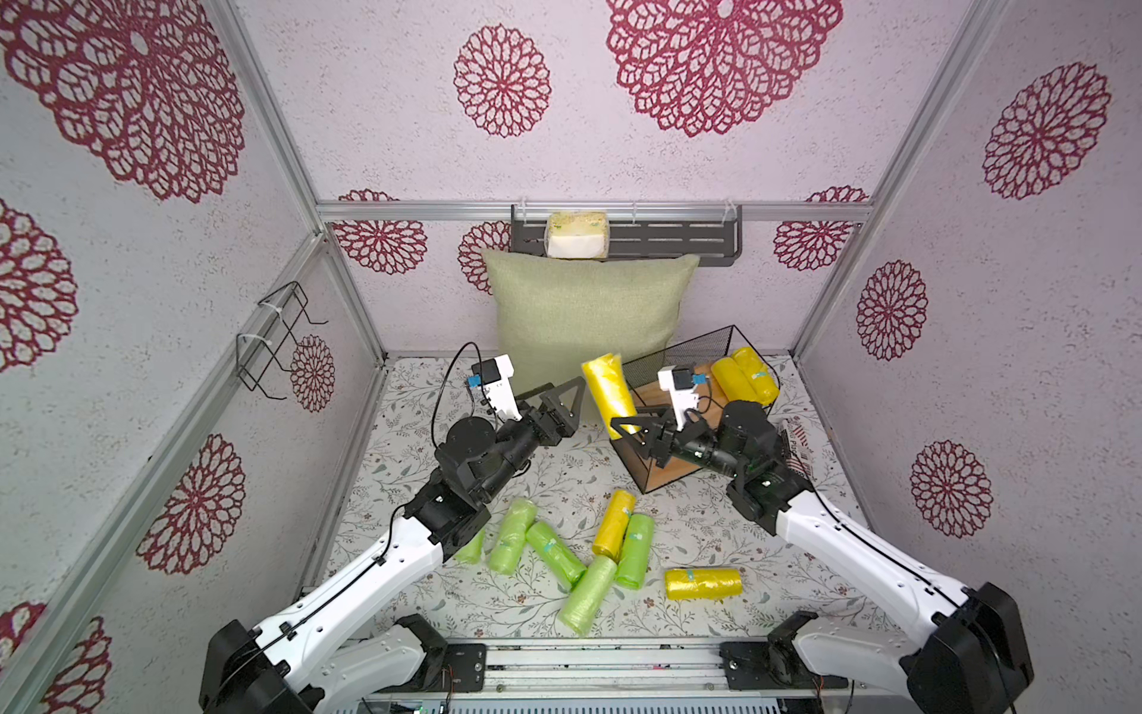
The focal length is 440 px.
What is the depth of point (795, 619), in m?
0.707
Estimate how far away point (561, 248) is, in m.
0.923
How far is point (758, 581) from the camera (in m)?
0.853
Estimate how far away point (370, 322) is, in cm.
118.4
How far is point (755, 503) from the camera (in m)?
0.573
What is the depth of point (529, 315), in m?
0.889
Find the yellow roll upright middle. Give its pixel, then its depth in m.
(618, 507), 0.909 m
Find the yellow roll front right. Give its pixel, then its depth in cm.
(687, 583), 80.9 cm
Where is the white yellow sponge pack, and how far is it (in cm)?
(570, 235), 92.1 cm
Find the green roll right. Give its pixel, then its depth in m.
(637, 539), 0.863 m
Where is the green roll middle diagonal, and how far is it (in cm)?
(550, 548), 84.4 cm
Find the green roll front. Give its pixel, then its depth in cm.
(584, 603), 79.5 cm
